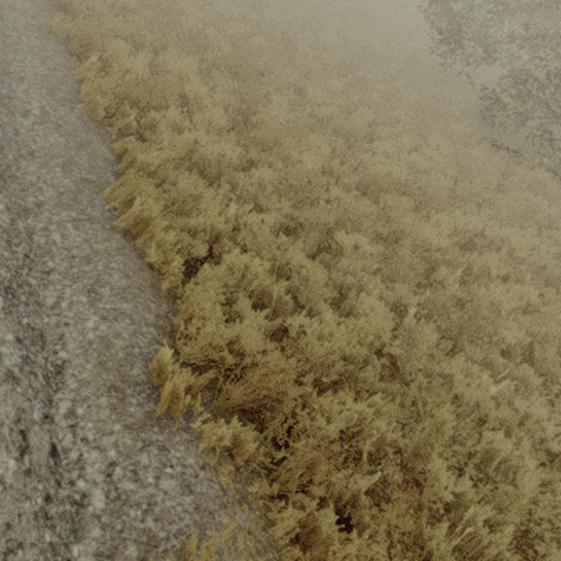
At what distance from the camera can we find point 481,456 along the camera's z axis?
5.39m

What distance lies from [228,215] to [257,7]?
11.0 m

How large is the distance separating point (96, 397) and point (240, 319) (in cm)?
192

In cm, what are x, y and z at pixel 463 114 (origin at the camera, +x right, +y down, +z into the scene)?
(438, -409, 1315)

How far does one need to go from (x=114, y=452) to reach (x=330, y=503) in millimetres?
1739

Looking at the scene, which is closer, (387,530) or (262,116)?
(387,530)

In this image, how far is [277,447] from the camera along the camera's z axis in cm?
475

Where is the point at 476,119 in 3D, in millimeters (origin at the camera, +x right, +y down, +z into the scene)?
(4808, -4057, 13490)

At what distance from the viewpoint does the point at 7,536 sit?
9.37 feet

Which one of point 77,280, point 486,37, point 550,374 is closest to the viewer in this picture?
point 77,280

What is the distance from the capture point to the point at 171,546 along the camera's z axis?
3.29m

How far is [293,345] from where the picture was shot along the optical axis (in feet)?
16.7

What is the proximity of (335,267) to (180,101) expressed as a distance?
4.17 m

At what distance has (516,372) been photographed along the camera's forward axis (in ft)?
21.2

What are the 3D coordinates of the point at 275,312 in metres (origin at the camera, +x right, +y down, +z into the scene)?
(-0.08, 0.32, 6.02)

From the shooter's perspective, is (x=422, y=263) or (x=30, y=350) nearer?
(x=30, y=350)

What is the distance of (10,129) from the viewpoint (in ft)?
18.9

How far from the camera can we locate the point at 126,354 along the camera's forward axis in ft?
13.6

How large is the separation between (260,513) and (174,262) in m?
2.44

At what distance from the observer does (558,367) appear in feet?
21.5

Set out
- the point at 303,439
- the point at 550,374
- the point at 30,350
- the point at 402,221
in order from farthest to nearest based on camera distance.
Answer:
1. the point at 402,221
2. the point at 550,374
3. the point at 303,439
4. the point at 30,350

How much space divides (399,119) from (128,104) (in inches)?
263
